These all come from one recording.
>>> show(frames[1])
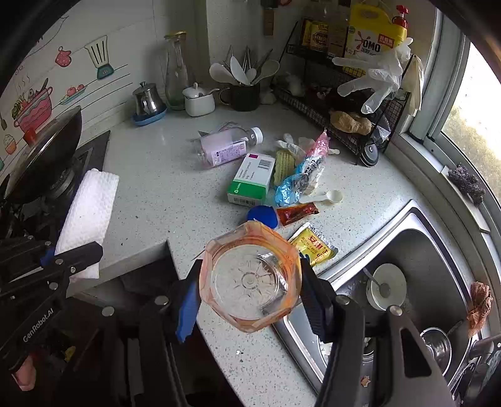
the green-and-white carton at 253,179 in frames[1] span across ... 61 millimetres
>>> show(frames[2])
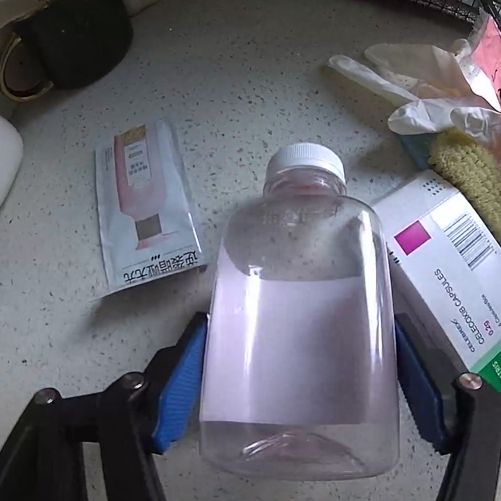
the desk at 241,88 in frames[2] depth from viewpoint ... 198 millimetres
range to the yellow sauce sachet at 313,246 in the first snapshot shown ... 270 millimetres
